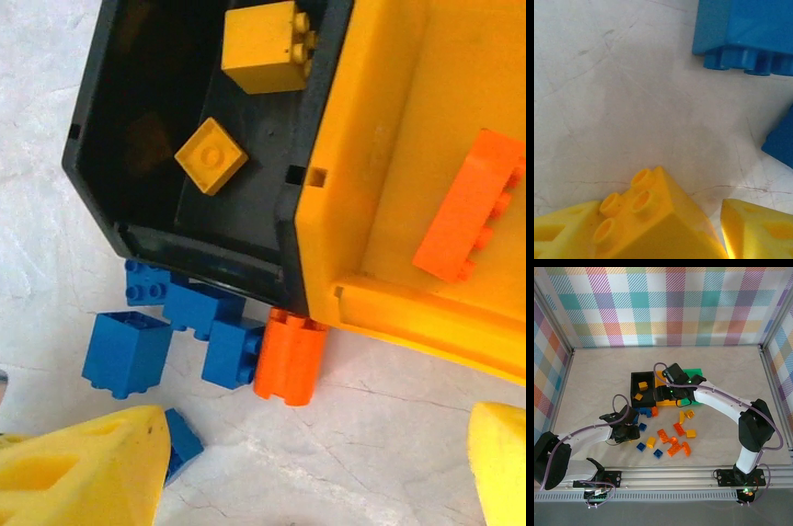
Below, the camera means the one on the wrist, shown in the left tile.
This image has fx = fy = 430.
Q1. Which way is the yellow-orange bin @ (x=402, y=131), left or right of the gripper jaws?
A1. right

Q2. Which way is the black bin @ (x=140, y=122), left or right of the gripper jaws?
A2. left

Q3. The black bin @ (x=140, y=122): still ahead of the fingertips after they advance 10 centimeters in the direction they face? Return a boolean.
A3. true

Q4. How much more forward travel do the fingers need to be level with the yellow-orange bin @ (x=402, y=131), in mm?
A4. approx. 159 millimeters

